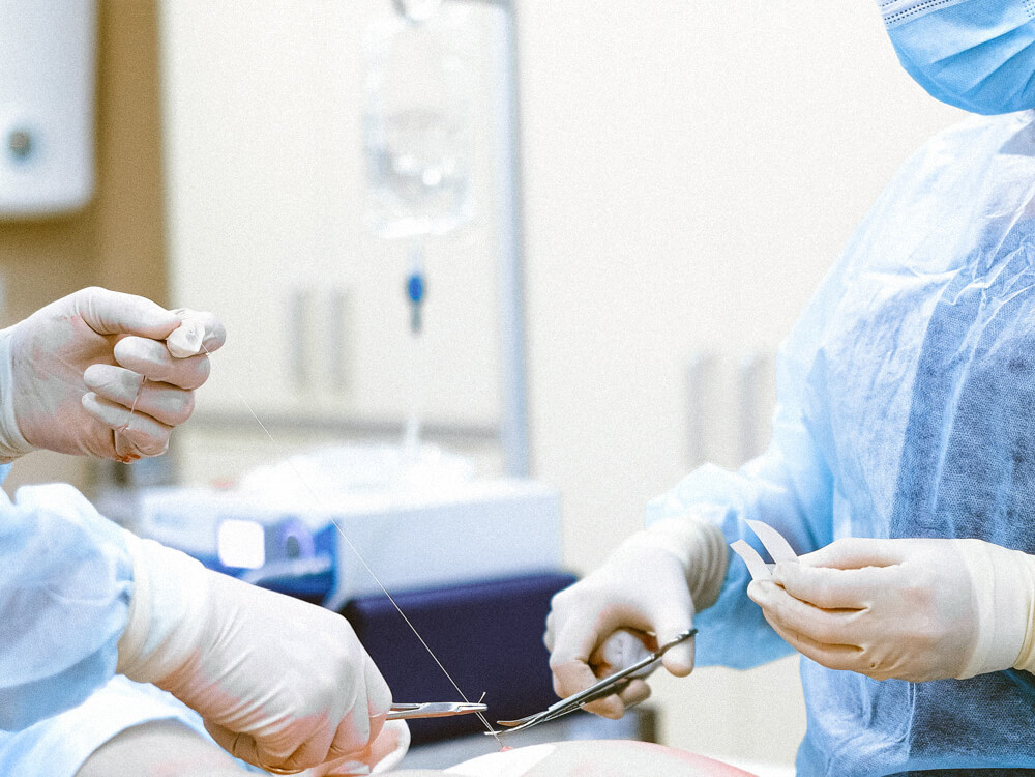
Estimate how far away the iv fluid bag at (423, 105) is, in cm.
309.4
